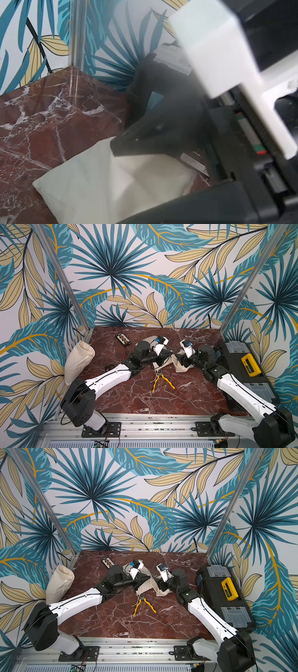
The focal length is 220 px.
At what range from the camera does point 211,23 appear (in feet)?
0.269

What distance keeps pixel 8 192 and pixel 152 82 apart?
31.6 cm

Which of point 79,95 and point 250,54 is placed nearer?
point 250,54

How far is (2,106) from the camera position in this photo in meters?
0.510

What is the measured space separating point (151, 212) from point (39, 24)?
615 mm

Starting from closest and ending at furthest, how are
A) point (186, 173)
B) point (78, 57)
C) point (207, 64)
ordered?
1. point (207, 64)
2. point (186, 173)
3. point (78, 57)

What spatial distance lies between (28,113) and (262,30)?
54.0 centimetres

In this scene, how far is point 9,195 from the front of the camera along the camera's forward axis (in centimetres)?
35.7

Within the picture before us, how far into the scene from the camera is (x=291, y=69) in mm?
91

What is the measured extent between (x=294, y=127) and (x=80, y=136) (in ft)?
1.454

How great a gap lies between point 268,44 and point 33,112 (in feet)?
1.771

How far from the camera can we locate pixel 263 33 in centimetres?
8.1

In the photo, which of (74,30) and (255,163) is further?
(74,30)

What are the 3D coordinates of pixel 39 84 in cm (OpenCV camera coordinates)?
(-30.2, -7.0, 61.2)

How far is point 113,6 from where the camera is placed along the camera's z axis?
25.68 inches

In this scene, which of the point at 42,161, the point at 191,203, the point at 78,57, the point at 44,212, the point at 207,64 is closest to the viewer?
the point at 207,64

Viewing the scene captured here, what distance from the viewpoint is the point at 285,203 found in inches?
4.30

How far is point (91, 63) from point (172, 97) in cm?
65.3

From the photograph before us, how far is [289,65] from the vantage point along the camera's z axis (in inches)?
3.58

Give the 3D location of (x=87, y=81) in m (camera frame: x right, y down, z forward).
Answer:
(-0.190, -0.087, 0.692)

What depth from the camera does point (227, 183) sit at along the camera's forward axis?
0.396 feet

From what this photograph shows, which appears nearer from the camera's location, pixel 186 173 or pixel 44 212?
pixel 186 173

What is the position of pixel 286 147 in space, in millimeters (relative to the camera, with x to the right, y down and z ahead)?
(73, 18, 121)
